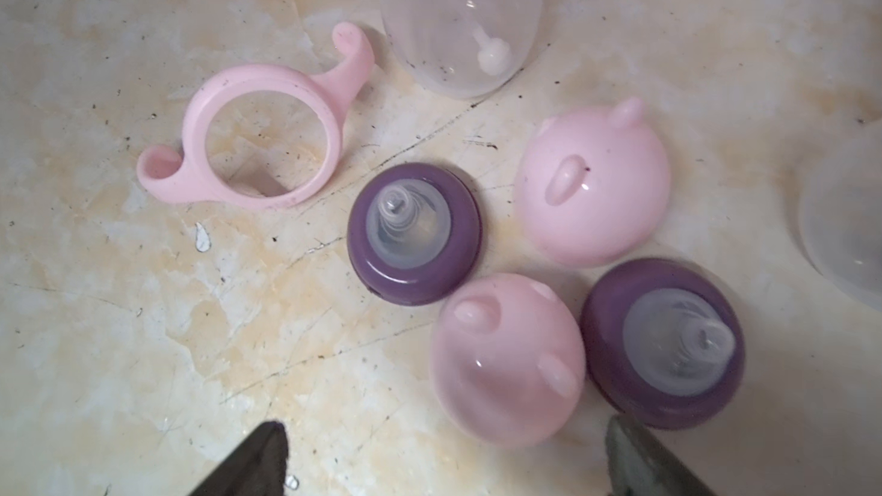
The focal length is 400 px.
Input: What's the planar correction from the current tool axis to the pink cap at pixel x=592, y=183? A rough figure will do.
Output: 6 centimetres to the right, then 3 centimetres up.
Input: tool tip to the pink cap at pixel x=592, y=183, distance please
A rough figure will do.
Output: 11 centimetres.
